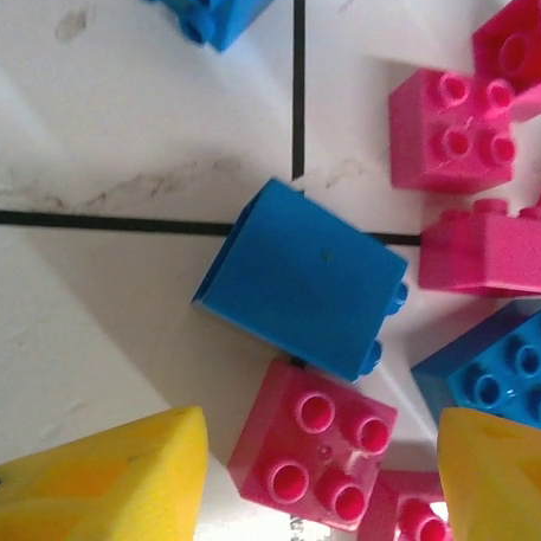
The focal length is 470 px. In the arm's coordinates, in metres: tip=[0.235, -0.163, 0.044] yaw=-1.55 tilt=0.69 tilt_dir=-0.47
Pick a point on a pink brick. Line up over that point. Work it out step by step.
Pink brick: at (313, 448)
Where the gripper would land: (294, 414)
Offset right in the image ≈ 0.005 m
Offset up in the image ≈ -0.008 m
Image right, in the arm's axes = (cos(yaw), sin(yaw)) = (cos(-1.55), sin(-1.55)) = (0.021, -1.000)
Image up, in the arm's axes = (-sin(yaw), cos(yaw)) = (1.000, 0.021)
Move = offset right × image right + offset up × image up = 0.005 × (0.021, -1.000) + (-0.008) × (1.000, 0.021) = (-0.008, -0.005) m
Goal = tip + move = (0.235, -0.163) + (-0.008, -0.005) = (0.227, -0.168) m
Distance to move = √((-0.008)² + (-0.005)²) = 0.009 m
Lined up before the move (within 0.02 m)? 0.009 < 0.02, so yes
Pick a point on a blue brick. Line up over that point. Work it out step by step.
Blue brick: at (298, 274)
Where the gripper would land: (294, 414)
Offset right in the image ≈ -0.003 m
Offset up in the image ≈ 0.032 m
Image right, in the arm's axes = (cos(yaw), sin(yaw)) = (cos(-1.55), sin(-1.55)) = (0.021, -1.000)
Image up, in the arm's axes = (-sin(yaw), cos(yaw)) = (1.000, 0.021)
Move = offset right × image right + offset up × image up = -0.003 × (0.021, -1.000) + 0.032 × (1.000, 0.021) = (0.032, 0.004) m
Goal = tip + move = (0.235, -0.163) + (0.032, 0.004) = (0.267, -0.159) m
Distance to move = √(0.032² + 0.004²) = 0.032 m
Lined up before the move (within 0.02 m)? 0.032 ≥ 0.02, so no
